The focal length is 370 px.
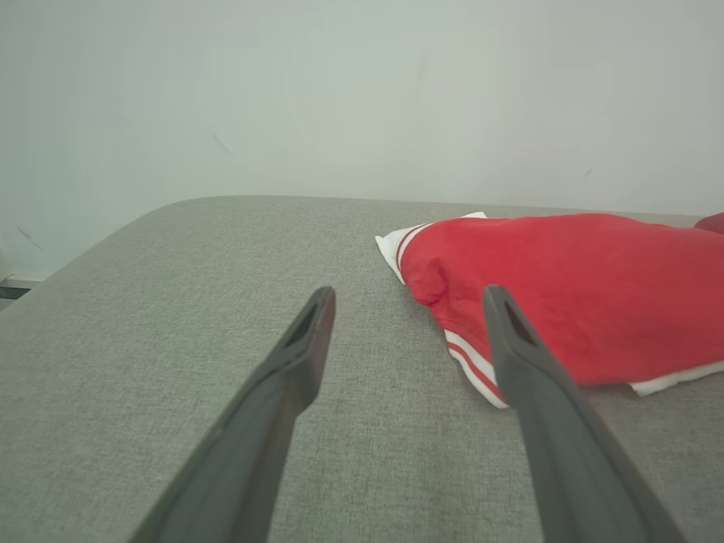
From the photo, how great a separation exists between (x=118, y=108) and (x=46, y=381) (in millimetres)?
544

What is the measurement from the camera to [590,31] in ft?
1.513

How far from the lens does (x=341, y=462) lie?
6.76 inches

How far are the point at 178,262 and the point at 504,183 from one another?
480 millimetres

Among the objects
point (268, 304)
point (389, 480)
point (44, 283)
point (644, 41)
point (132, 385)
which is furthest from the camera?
point (644, 41)

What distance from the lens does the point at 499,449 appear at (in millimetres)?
168

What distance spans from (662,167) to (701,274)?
1.524 feet

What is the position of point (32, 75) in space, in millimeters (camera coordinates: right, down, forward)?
(-517, -309, 614)

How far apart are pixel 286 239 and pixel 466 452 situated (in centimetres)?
25.0

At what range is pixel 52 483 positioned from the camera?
178 mm

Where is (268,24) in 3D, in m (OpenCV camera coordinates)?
(-0.129, -0.343, 0.529)

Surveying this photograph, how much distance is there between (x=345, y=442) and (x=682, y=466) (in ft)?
0.539

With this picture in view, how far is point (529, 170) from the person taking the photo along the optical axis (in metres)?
0.562

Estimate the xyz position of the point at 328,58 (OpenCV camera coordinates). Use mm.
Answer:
(-46, -303, 537)

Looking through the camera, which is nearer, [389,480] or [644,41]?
[389,480]

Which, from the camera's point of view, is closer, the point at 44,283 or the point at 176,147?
the point at 44,283

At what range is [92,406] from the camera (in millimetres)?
212

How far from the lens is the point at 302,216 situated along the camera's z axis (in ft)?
1.323

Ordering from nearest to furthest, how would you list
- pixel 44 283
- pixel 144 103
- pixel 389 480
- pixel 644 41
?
pixel 389 480, pixel 44 283, pixel 644 41, pixel 144 103

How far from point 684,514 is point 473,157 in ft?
1.709

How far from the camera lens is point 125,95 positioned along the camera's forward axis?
0.609 m

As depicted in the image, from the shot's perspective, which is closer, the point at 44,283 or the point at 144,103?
the point at 44,283

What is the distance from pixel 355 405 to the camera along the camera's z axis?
194 mm
